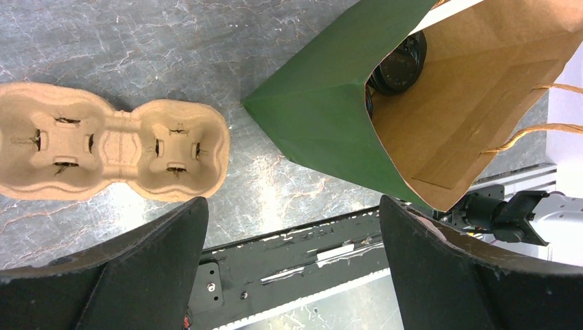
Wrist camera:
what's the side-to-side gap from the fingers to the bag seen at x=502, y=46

The left/right displacement of the bag seen at x=502, y=46 relative to the tool tip is 0.213 metres to the right.

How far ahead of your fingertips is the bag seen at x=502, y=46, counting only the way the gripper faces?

To be level with the bag seen at x=502, y=46, the gripper must still advance 0.202 metres.

